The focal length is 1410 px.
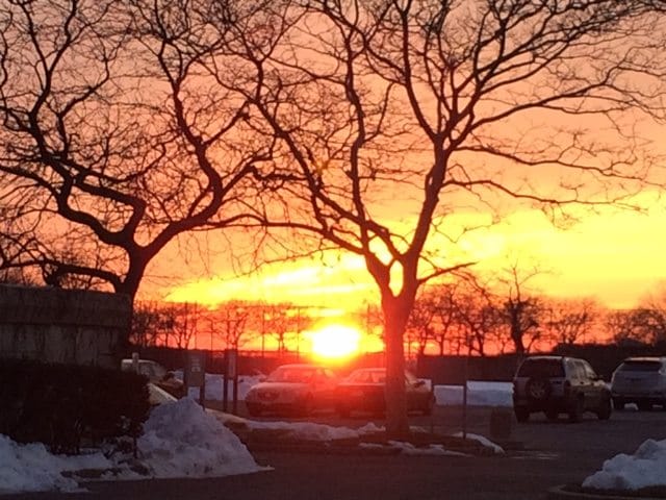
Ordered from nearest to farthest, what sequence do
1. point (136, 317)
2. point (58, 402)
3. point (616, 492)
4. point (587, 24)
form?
point (616, 492)
point (58, 402)
point (587, 24)
point (136, 317)

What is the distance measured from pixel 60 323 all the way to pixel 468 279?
28.0 feet

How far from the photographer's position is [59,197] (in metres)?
25.5

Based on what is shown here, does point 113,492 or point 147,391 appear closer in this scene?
point 113,492

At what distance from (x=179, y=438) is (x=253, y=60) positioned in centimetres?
761

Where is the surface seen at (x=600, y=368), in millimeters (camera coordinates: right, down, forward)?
(14559, 6417, 76688)

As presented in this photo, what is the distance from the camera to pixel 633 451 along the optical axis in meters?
28.0

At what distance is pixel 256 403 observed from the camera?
41.1 meters

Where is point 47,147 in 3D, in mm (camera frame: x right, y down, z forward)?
(-5091, -1827, 25156)

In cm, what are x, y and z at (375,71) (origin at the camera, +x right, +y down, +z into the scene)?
(75, -318, 2512)

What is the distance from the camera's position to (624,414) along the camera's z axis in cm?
4819

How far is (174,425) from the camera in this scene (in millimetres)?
20000

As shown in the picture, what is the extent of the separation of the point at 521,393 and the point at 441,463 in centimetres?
1790

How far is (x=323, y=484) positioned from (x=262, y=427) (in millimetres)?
9608

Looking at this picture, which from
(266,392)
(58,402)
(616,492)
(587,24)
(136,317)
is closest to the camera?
(616,492)

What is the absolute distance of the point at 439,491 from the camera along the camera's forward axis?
57.8 ft

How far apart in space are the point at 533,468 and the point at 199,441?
18.7ft

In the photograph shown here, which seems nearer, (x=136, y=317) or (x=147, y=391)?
(x=147, y=391)

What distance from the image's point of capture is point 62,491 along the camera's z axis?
52.7 ft

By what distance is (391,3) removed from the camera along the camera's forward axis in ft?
79.6

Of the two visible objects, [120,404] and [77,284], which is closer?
[120,404]

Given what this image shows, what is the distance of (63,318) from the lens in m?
20.7

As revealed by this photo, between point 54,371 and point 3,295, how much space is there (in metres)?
2.32
